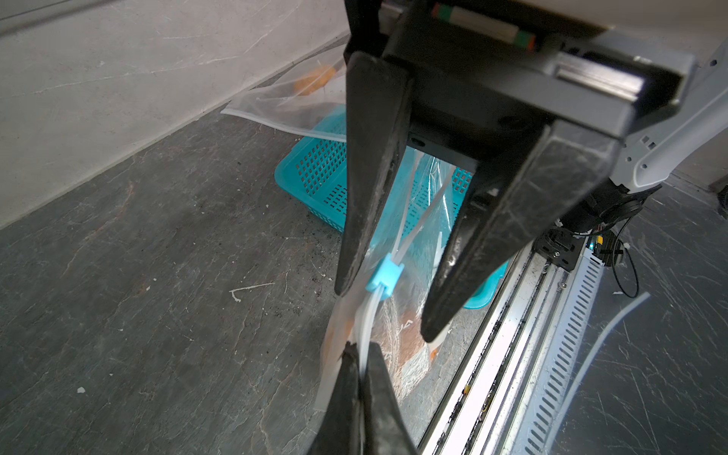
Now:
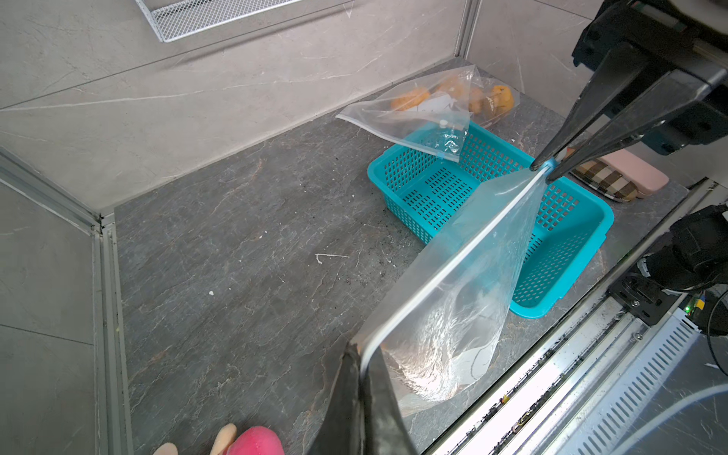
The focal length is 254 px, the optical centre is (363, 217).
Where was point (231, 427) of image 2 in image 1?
out of view
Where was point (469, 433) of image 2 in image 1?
[439, 441]
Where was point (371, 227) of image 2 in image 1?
[295, 239]
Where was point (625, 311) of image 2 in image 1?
[549, 263]
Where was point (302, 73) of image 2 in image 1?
[167, 60]
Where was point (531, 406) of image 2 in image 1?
[491, 387]
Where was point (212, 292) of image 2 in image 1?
[82, 389]
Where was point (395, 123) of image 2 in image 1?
[300, 111]
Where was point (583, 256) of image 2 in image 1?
hidden
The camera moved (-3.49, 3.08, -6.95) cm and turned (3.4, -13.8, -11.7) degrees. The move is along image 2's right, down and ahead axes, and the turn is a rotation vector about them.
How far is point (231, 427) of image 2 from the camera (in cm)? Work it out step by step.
Match in image 1: out of view, so can't triangulate
Depth ≈ 34.5 cm
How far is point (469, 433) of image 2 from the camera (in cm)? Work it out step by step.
Match in image 1: (439, 441)
Lens distortion: small, but non-square pixels can throw off triangulation
Depth ≈ 35.7 cm
